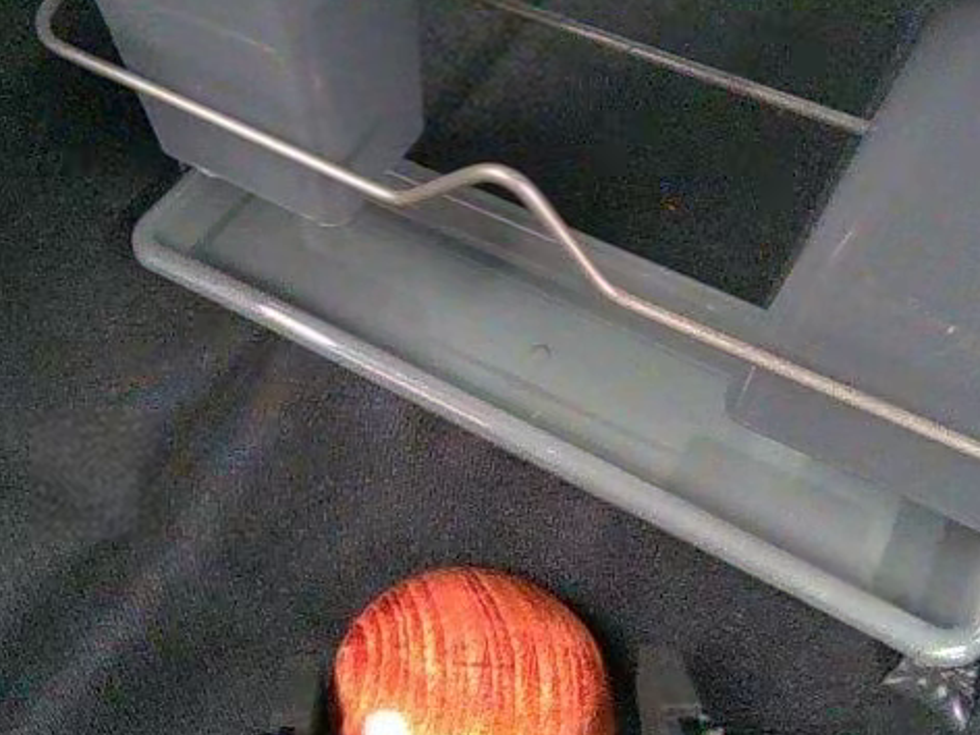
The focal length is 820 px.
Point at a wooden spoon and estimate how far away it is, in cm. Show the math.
Position in the image: (480, 711)
Opposite edges: (333, 721), (611, 696)
Size in pixels = √((611 − 333)² + (721 − 696)²) = 279 px
True size ≈ 6.0 cm
Distance from the camera = focal length × true size ÷ size in pixels = 820 × 6.0 ÷ 279 = 17.6 cm
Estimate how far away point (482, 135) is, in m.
0.274
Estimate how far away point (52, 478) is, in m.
0.217
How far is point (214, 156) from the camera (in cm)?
19.8
